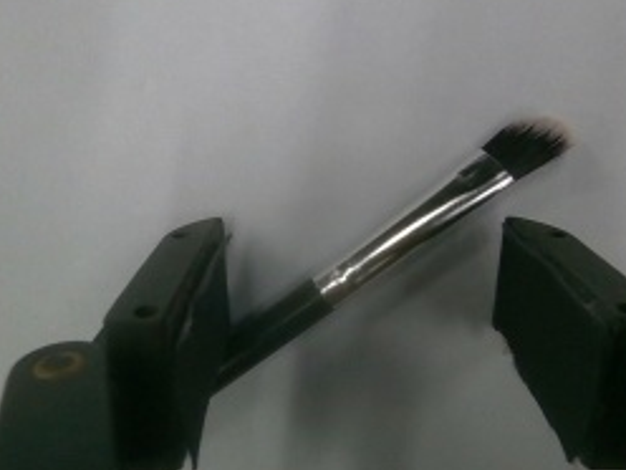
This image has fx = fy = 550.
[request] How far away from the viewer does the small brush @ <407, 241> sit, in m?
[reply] 0.107
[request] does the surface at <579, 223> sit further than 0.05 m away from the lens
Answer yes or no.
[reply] yes
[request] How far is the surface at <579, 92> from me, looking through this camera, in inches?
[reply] 4.2
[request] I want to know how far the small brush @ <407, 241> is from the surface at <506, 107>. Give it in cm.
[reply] 3.3
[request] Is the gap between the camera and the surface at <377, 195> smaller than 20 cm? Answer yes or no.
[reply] yes
